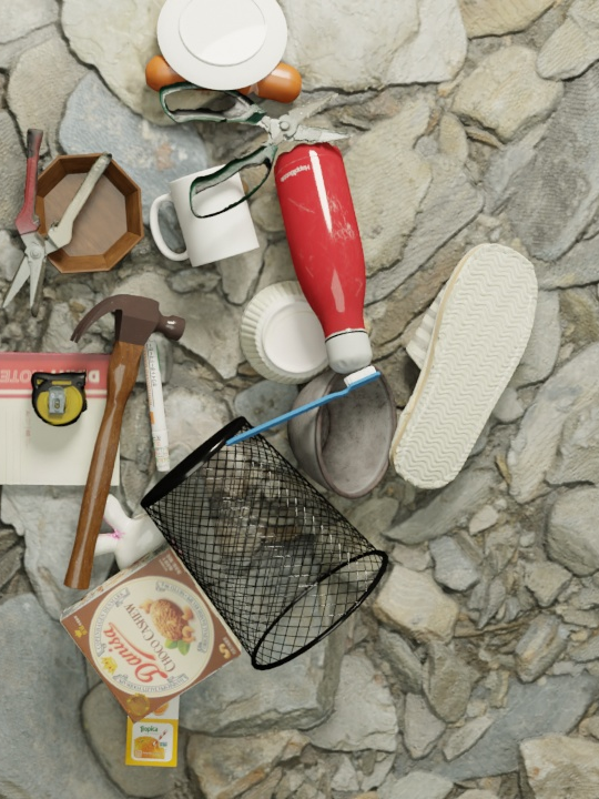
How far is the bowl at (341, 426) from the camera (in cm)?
108.9
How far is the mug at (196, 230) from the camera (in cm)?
107.9
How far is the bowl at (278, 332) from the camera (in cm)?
109.4
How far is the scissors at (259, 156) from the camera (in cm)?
102.3
